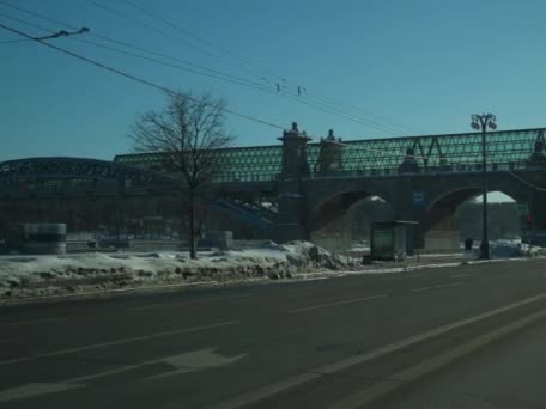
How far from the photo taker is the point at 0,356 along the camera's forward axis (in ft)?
29.9

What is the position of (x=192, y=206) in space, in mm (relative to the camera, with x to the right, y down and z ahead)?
(-3626, 82, 32234)

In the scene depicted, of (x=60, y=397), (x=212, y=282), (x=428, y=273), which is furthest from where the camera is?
(x=428, y=273)

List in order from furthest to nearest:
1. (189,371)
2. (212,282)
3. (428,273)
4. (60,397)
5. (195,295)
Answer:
(428,273) > (212,282) > (195,295) > (189,371) > (60,397)

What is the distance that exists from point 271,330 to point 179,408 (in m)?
5.21

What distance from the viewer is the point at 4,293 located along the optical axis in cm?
1829

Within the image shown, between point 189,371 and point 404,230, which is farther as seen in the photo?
point 404,230

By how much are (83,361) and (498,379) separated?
4780mm

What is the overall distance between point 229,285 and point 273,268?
174 inches

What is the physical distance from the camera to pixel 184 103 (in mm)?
33438

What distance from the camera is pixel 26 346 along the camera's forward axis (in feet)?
32.9

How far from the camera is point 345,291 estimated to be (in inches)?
797

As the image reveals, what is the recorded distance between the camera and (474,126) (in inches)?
2009

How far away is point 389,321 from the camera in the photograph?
1246cm

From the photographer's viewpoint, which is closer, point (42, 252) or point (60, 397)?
point (60, 397)

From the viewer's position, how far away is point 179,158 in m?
34.4

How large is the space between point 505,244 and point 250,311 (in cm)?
5044

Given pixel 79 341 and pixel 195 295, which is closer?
pixel 79 341

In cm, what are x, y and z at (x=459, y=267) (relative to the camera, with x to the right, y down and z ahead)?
(1044, 353, 3973)

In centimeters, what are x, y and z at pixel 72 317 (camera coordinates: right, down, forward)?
(-386, 218, 1390)

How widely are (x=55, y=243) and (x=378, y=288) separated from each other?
27.4 m

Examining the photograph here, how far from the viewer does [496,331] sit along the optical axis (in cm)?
1087

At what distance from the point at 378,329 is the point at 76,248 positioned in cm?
5349
